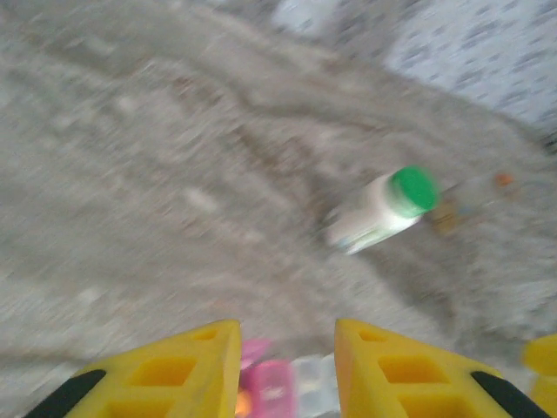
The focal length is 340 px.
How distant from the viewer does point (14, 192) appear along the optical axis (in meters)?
0.243

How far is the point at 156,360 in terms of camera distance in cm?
7.0

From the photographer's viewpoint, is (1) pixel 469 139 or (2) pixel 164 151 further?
(1) pixel 469 139

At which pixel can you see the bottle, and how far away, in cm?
(384, 209), 27.6 cm

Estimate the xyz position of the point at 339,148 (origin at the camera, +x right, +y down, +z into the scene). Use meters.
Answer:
(0.068, -0.073, 0.407)

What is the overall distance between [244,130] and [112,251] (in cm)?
17.6

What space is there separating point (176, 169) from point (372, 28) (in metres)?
0.343

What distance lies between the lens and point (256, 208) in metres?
0.325

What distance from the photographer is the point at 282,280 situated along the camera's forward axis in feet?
1.005

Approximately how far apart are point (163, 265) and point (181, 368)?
210mm

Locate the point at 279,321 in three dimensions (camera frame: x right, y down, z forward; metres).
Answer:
(-0.003, 0.095, 0.290)

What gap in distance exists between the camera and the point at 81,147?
0.277 meters

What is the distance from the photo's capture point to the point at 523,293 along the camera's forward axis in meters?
0.448

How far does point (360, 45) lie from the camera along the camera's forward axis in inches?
19.17

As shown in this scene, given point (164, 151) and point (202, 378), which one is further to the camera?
point (164, 151)

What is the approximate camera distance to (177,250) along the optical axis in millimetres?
277

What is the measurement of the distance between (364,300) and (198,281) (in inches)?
6.40

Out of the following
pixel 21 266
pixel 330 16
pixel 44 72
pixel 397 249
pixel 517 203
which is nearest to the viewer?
pixel 21 266

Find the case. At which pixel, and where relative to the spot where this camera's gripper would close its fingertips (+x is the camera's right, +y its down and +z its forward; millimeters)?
(278, 387), offset (-4, 93, 153)
